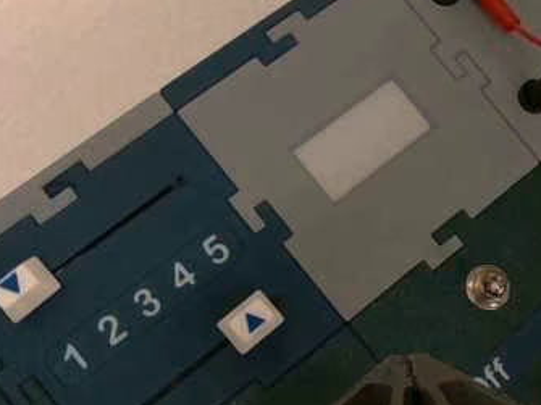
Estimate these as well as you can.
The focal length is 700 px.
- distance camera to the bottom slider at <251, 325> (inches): 9.1
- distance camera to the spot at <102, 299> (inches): 9.7
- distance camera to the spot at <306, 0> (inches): 10.8
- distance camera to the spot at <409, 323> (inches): 9.7
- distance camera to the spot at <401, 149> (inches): 10.3
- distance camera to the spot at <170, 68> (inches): 14.1
